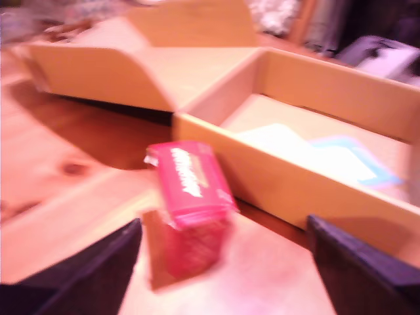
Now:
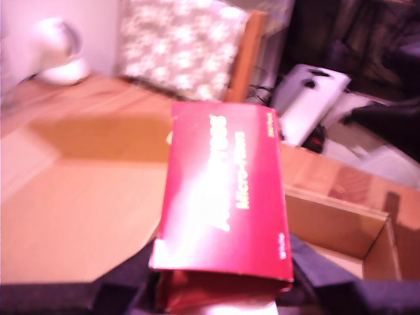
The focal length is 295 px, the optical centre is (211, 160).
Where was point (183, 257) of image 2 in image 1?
moved
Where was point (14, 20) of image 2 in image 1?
out of view
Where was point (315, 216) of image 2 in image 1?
[375, 98]
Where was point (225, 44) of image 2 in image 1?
out of view
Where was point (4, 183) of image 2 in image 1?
hidden
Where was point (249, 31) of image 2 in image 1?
out of view
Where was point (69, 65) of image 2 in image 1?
out of view
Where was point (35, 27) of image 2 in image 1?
out of view
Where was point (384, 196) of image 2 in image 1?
out of view
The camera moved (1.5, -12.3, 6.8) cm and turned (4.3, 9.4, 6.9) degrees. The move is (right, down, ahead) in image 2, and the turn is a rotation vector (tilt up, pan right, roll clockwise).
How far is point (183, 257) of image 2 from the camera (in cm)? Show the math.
Same point in image 1: it moved, so can't triangulate
Depth ~ 7.3 cm
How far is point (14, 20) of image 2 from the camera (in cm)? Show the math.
Same point in image 1: out of view, so can't triangulate
Depth ~ 52.2 cm
